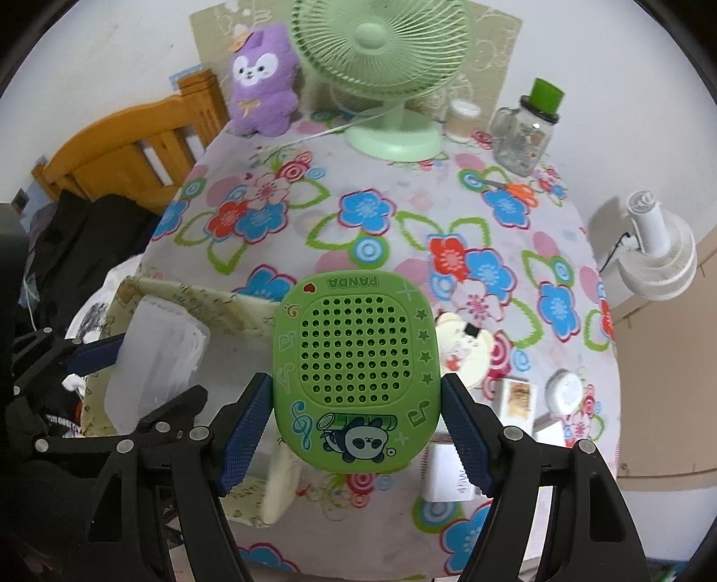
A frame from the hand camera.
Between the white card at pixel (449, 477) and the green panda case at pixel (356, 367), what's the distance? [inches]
~6.7 in
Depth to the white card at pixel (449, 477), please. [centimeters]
Maybe 19.8 cm.
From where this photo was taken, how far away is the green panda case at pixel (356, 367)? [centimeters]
Maybe 11.3 cm.
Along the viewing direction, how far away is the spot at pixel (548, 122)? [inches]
10.9 in, roughly.
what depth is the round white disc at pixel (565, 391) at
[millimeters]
Around 231 mm.
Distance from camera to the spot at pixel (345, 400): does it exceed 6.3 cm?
yes
